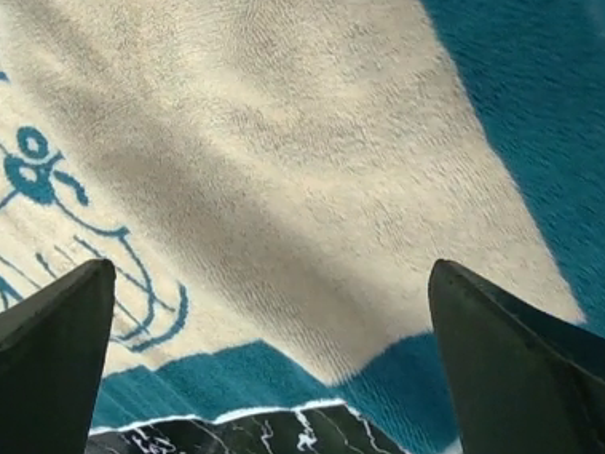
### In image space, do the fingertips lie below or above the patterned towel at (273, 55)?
Below.

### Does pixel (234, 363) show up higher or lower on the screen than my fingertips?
Lower.

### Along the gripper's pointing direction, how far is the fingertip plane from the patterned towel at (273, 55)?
About 8 cm.

